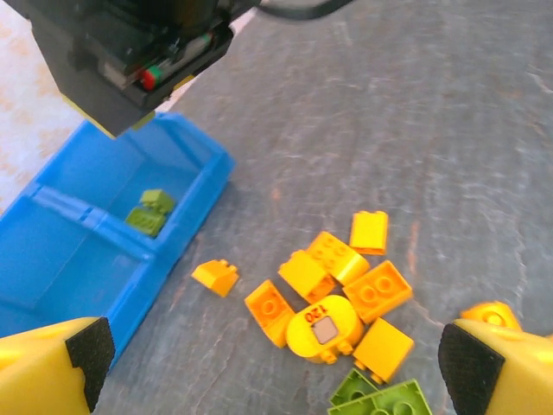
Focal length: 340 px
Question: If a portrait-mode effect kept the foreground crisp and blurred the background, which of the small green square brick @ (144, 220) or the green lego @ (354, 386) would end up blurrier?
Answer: the small green square brick

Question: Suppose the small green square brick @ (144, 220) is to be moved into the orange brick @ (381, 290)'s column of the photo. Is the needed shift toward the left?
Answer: no

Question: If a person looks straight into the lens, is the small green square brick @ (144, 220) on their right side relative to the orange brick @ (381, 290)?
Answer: yes

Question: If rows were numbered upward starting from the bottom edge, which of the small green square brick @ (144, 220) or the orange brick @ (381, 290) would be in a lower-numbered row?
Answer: the orange brick

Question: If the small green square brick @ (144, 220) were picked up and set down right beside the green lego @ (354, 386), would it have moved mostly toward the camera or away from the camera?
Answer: toward the camera

